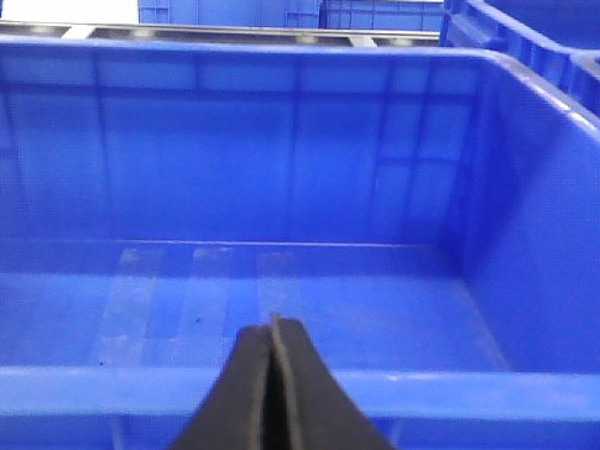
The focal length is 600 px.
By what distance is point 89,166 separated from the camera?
0.421 m

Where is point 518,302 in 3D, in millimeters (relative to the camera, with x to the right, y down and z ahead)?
(128, 45, 367)

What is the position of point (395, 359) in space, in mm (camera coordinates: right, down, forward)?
(58, 82, 378)

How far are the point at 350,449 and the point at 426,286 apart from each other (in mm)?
376

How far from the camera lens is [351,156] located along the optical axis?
43.4 centimetres

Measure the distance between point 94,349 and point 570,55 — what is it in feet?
1.190

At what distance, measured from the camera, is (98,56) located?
0.382 metres

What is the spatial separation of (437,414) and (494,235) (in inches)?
10.96

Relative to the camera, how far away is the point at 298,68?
0.397 meters

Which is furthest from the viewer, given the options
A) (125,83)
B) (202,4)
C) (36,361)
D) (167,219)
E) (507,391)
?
(202,4)

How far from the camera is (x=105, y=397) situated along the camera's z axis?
13.6 cm

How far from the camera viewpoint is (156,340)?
1.216 feet

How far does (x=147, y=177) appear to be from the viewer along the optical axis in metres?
0.428

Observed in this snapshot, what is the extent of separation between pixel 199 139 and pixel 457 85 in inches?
7.06

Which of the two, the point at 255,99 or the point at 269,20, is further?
the point at 269,20

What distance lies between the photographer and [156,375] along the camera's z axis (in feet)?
0.465

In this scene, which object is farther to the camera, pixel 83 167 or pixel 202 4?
pixel 202 4

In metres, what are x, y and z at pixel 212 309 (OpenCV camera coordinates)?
(-0.058, 0.056, 0.398)

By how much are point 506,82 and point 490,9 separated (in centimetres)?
21.2

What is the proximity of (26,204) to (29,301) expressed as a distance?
0.079m

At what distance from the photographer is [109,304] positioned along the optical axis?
396 mm

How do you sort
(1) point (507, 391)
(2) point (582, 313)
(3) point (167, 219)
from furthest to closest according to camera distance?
(3) point (167, 219)
(2) point (582, 313)
(1) point (507, 391)

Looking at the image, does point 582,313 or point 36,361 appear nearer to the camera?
point 582,313
